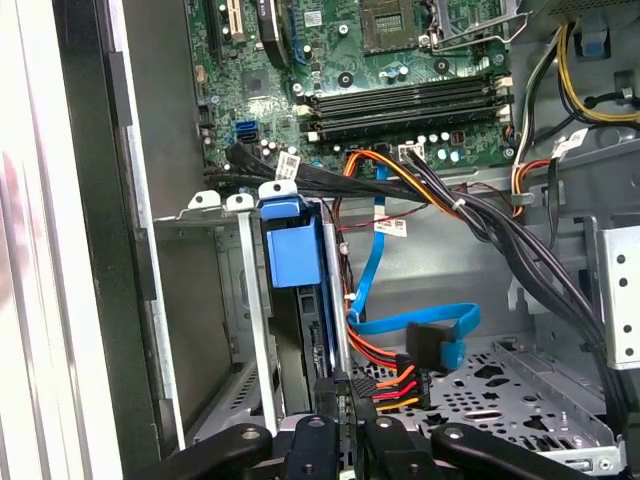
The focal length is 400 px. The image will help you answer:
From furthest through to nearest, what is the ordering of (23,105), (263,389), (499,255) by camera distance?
1. (23,105)
2. (499,255)
3. (263,389)

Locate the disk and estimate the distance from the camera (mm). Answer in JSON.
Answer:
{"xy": [294, 250], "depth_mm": 180}

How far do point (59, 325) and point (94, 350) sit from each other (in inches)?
1.57

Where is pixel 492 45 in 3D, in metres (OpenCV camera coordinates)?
(0.136, -0.154, 0.305)

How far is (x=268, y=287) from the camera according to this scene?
0.612ft

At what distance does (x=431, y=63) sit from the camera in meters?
0.310

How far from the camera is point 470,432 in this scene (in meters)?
0.107

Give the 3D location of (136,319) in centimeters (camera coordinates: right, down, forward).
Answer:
(-7.8, 3.2, 16.9)

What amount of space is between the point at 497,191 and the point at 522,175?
27 millimetres

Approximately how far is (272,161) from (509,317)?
235mm

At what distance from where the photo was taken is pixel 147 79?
0.222 meters

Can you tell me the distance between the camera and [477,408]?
9.34 inches

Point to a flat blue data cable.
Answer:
(409, 319)

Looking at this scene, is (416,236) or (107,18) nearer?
(107,18)

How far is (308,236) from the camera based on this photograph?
7.08 inches

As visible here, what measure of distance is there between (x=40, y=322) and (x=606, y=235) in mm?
429

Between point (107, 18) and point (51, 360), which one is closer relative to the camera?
point (107, 18)

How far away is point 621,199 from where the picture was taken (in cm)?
20.1

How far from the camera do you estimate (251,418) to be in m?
0.217
